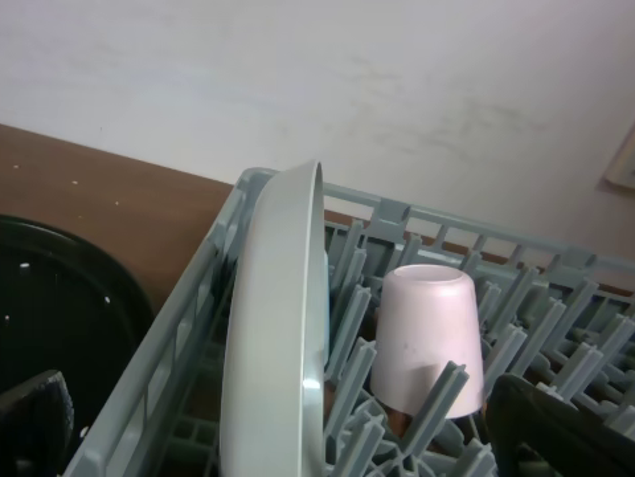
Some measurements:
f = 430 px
Input: Estimate the real-world distance between the spot at x=525, y=316 and the pink cup at x=425, y=337.
Output: 20.4 centimetres
Input: Taking the plate at x=283, y=318 as the reference, how far behind it is the pink cup at x=425, y=337 in depth?
Output: 17.2 centimetres
Input: Determine whether the spot at x=216, y=224 is positioned at a distance of less than 20 centimetres from the camera. Answer yes or no.
Output: No
Input: What is the true 3D distance from the spot at x=300, y=280 to the plate at x=283, y=318?
Output: 1.1 centimetres
Input: The spot at x=168, y=435 from the spot at x=461, y=76, distance?
Output: 51.7 centimetres
Input: Which one is less deep in the scene, the spot at x=455, y=259 or the spot at x=300, y=280?
Output: The spot at x=300, y=280
Input: Guess how far the spot at x=168, y=435 is from the lens.
Output: 23.9 centimetres
